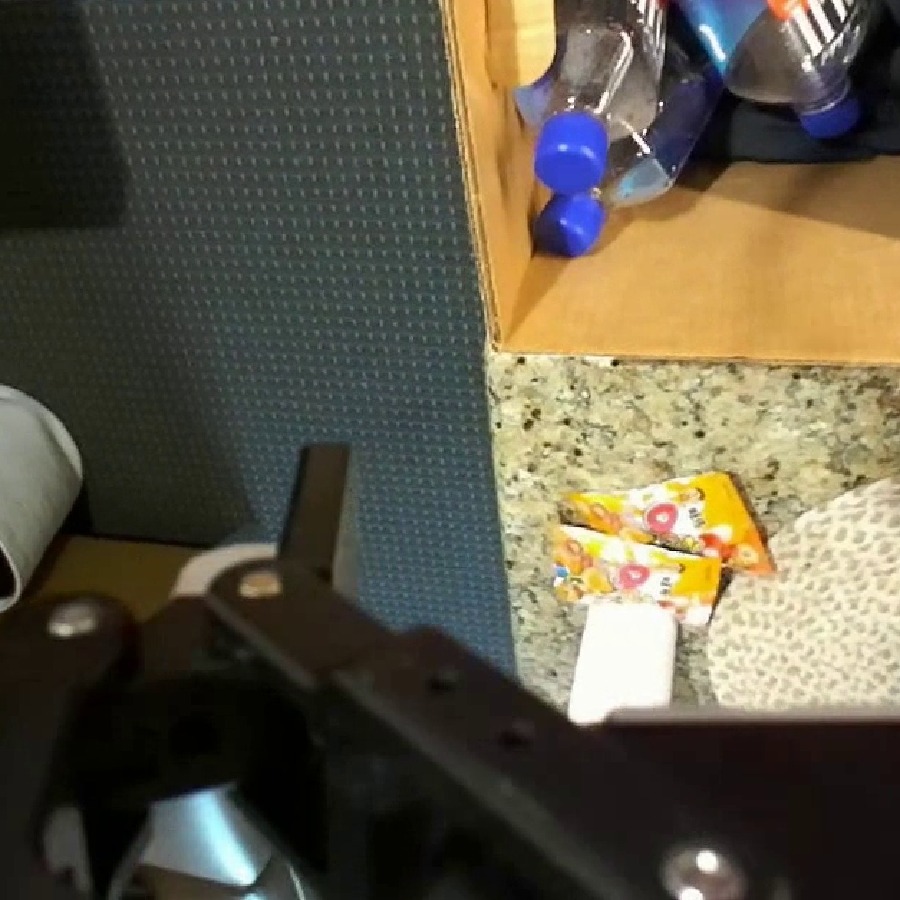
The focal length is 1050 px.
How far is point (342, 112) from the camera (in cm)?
161.5
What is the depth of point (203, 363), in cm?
194.9
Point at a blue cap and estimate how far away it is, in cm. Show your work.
Location: (574, 141)
Opposite edges: (567, 192), (574, 111)
Apparent size = √((574 - 567)² + (192 - 111)²) = 81 px
Physical size ≈ 3.4 cm
Depth = focal length · physical size / apparent size = 1050 · 3.4 / 81 = 44.1 cm
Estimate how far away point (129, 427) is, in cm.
208.1
